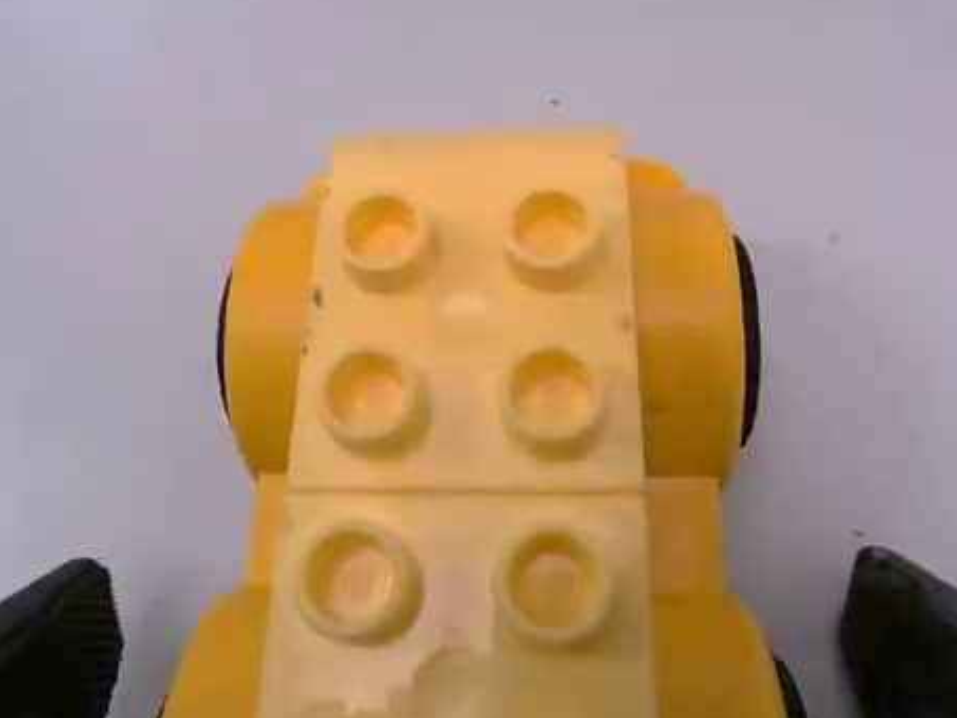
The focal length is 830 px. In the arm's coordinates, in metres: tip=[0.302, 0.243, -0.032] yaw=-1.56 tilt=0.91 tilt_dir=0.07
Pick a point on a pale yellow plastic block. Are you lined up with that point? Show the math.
Pale yellow plastic block: at (461, 636)
Where the gripper would land, going straight down: (477, 602)
Offset right in the image ≈ 0.002 m
Offset up in the image ≈ -0.006 m
Image right, in the arm's axes = (cos(yaw), sin(yaw)) = (cos(-1.56), sin(-1.56)) = (0.011, -1.000)
Image up, in the arm's axes = (-sin(yaw), cos(yaw)) = (1.000, 0.011)
Move = offset right · image right + offset up · image up = 0.002 · (0.011, -1.000) + (-0.006) · (1.000, 0.011) = (-0.006, -0.002) m
New position = tip + move = (0.302, 0.243) + (-0.006, -0.002) = (0.296, 0.241) m
Length of the move = √((-0.006)² + (-0.002)²) = 0.006 m
Lined up (within 0.02 m)? 0.006 < 0.02, so yes
